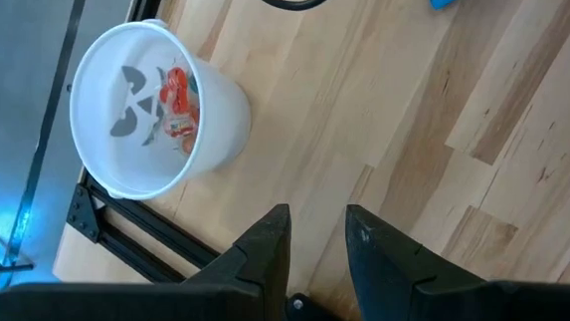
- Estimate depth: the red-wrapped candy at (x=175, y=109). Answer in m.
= 0.328
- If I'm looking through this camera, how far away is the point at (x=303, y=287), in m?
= 0.353
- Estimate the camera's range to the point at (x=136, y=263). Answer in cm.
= 41.0
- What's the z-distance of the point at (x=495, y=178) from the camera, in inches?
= 11.1
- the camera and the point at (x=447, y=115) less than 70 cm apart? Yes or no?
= yes
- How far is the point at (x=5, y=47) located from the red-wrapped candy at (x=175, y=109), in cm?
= 218.2
